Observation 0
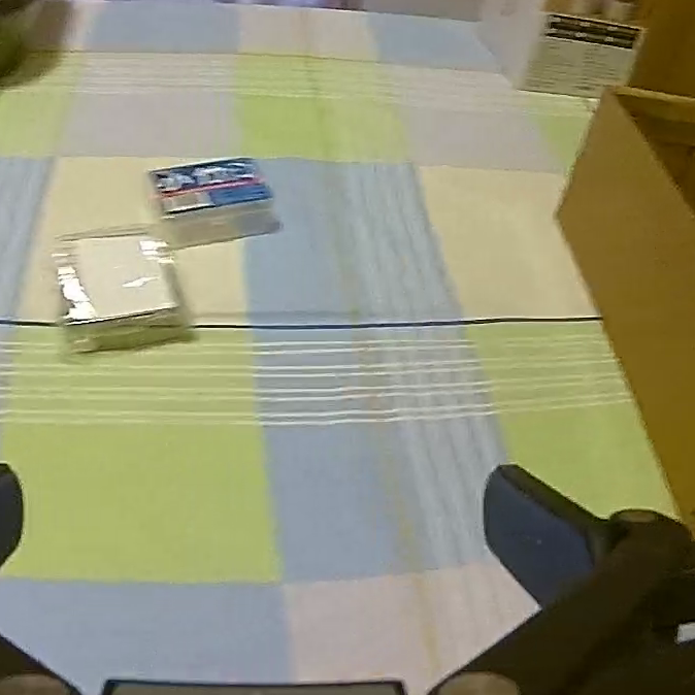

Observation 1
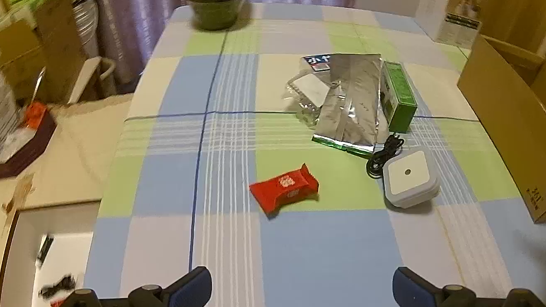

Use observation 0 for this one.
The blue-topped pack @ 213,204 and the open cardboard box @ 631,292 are twenty-nine centimetres apart.
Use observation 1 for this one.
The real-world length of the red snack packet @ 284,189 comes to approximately seven centimetres.
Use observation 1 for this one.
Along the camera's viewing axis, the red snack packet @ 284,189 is thirty-three centimetres out.
